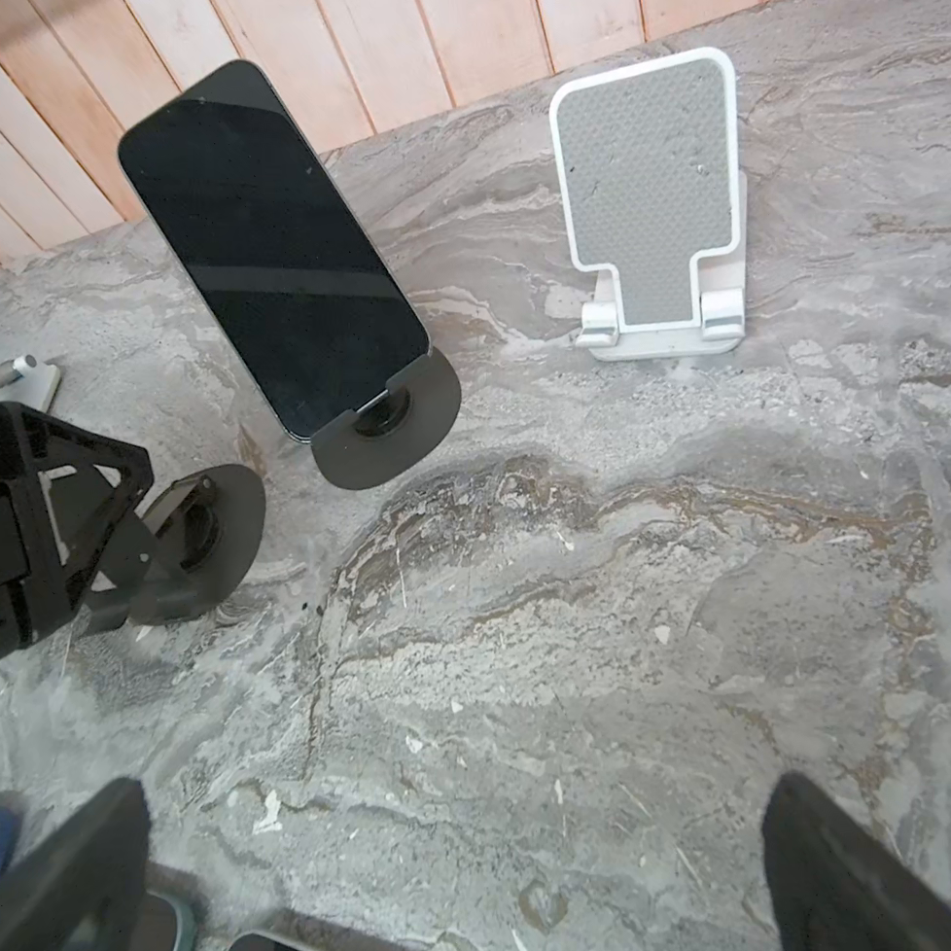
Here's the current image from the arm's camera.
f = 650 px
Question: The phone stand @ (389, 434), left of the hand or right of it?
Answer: left

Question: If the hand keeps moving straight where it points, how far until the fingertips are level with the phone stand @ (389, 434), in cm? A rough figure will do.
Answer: 23

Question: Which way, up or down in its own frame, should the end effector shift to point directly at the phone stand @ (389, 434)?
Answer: down

